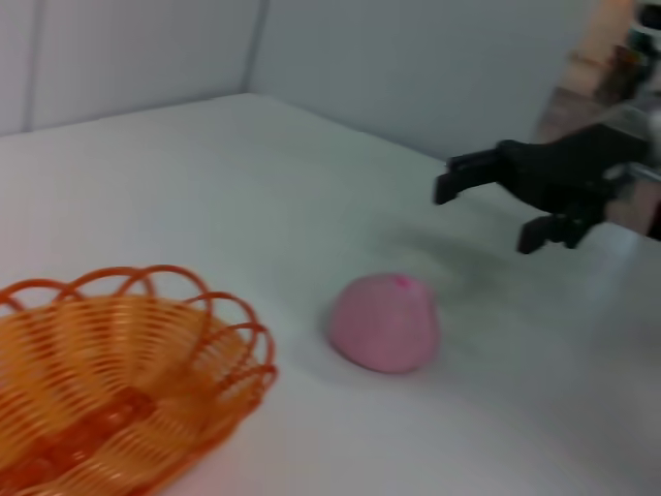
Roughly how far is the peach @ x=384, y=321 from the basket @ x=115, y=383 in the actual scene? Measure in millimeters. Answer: Approx. 136 mm
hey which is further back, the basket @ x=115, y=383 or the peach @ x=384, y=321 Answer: The peach
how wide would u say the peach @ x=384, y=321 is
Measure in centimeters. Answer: Approx. 6.1 cm
